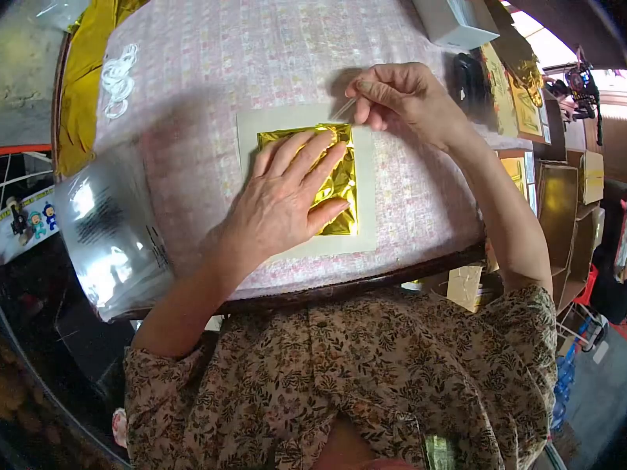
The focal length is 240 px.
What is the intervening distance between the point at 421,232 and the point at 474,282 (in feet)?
2.741

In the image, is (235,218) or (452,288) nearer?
(235,218)

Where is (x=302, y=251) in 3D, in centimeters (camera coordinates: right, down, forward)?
(-1.4, 2.2, 31.3)

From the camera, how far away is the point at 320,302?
32.7 cm

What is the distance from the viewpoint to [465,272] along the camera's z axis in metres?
0.895

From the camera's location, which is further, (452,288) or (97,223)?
(452,288)

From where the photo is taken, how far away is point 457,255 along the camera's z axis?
33.4 cm

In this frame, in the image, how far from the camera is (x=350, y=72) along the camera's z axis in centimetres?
26.1

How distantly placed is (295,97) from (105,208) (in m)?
0.313

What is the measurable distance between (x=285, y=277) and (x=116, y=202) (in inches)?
10.63

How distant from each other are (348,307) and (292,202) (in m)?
0.163

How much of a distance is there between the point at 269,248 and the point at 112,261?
0.259m

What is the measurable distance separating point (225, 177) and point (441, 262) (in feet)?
1.092

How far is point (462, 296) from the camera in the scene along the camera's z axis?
948 millimetres

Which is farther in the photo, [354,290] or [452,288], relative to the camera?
[452,288]

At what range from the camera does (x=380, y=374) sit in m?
0.217

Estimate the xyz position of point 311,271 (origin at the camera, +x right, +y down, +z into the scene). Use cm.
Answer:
(-0.2, 4.9, 31.9)

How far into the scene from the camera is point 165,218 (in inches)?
11.17

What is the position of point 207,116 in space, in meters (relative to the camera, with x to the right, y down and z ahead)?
(-0.133, -0.152, 0.261)

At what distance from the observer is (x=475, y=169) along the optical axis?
0.668 ft

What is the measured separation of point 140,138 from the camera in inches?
9.74
